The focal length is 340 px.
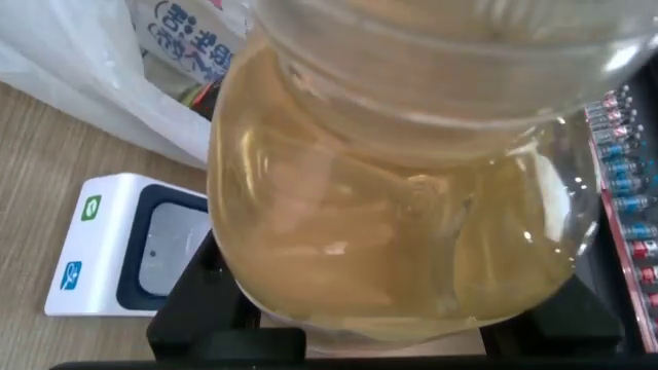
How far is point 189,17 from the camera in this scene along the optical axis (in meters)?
0.338

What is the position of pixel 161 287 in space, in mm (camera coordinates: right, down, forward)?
(-109, 68, 222)

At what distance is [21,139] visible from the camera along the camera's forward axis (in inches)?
8.74

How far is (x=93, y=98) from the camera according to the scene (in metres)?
0.228

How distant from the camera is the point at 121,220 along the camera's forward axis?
0.702 ft

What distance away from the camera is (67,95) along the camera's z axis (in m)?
0.224

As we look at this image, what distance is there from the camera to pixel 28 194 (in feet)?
0.719

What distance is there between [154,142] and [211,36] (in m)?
0.153

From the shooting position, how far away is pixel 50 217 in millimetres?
227

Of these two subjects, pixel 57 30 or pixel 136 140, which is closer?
pixel 57 30

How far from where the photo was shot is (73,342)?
0.230 meters

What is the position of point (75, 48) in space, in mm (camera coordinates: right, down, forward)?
(-146, -79, 194)

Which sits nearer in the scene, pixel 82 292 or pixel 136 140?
pixel 82 292

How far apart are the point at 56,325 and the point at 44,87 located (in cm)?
15.7

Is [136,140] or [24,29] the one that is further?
[136,140]

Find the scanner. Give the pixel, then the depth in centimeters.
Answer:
[130, 247], 21.5 centimeters

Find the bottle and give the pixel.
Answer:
[412, 206]

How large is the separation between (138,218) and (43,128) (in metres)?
0.096

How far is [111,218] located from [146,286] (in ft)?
0.160
